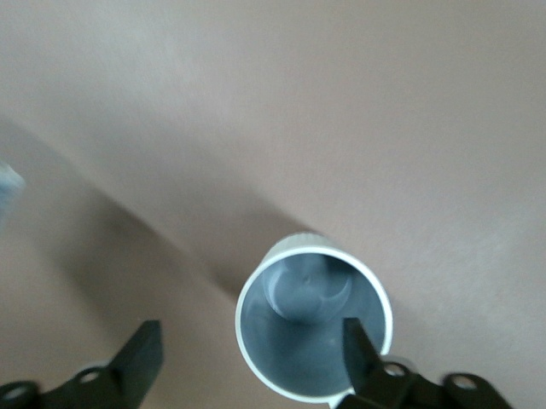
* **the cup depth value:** 24.9 cm
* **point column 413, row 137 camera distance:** 25.9 cm
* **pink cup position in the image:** not in the image
